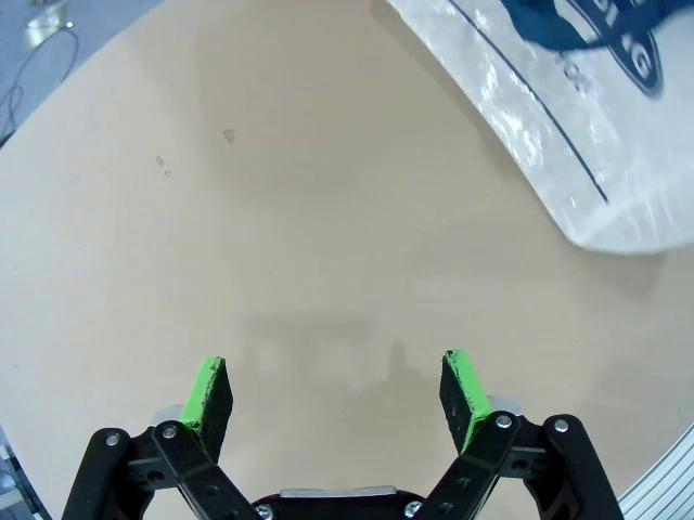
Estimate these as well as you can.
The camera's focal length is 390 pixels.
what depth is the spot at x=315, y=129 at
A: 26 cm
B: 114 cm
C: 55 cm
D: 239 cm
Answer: A
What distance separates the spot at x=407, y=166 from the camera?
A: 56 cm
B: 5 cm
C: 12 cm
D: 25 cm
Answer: D
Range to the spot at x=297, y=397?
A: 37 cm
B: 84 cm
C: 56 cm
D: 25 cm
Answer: D
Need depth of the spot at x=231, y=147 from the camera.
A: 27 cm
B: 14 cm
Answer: A
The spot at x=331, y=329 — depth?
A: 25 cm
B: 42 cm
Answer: A
